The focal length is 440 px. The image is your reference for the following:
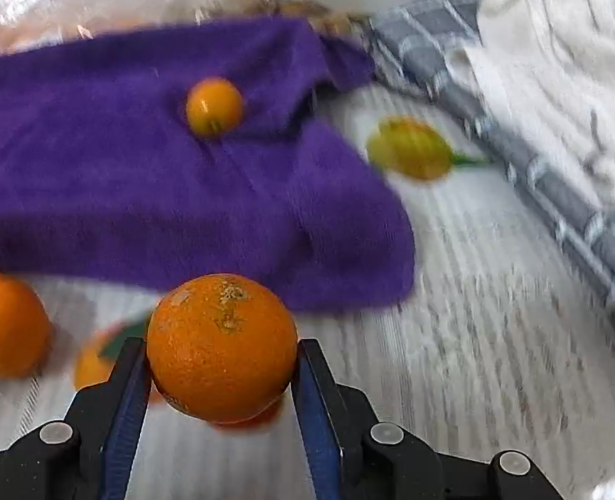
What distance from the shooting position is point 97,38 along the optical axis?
29.1cm

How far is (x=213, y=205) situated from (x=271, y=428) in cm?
8.3

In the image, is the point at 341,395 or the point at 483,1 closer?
the point at 341,395

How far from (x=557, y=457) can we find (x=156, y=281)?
6.90 inches

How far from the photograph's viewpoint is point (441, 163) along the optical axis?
0.237 m

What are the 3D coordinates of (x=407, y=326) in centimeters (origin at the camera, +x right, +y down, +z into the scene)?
(4.0, 3.0, 17.0)

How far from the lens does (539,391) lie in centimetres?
14.9

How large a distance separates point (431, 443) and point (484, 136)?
0.161m

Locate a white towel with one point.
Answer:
(589, 54)

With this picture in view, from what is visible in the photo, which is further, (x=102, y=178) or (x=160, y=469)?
(x=102, y=178)

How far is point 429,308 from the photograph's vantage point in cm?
17.5

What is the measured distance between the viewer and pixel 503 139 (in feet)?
0.694

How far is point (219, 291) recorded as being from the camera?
0.109 m

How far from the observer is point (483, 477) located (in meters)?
0.074

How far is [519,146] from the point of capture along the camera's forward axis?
0.675 ft

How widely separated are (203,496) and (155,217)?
0.340ft

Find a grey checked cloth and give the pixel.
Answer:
[600, 218]

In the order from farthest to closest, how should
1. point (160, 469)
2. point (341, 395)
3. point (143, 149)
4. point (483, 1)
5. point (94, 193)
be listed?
1. point (483, 1)
2. point (143, 149)
3. point (94, 193)
4. point (160, 469)
5. point (341, 395)

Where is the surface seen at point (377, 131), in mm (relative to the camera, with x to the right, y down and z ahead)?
(44, -70, 257)
